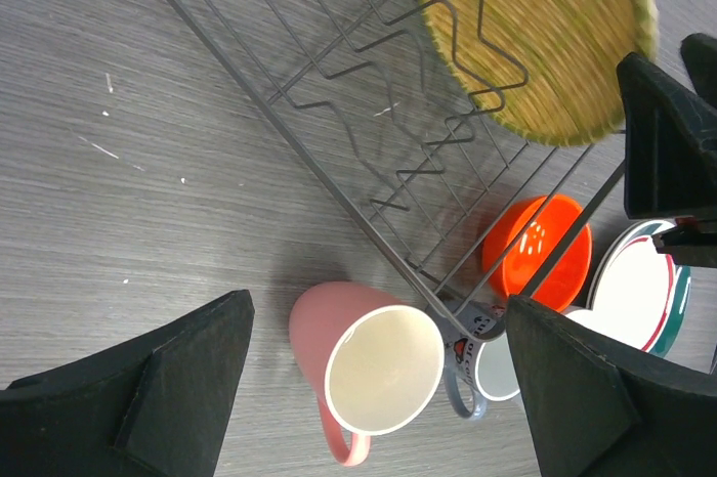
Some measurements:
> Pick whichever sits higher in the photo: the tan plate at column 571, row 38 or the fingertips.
The tan plate at column 571, row 38.
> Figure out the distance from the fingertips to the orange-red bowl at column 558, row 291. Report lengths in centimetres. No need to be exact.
31
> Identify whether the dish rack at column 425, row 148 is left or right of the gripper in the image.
right
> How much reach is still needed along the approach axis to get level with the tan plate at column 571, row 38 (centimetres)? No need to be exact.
17
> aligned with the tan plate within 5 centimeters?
No.
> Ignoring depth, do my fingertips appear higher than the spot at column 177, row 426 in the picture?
Yes.
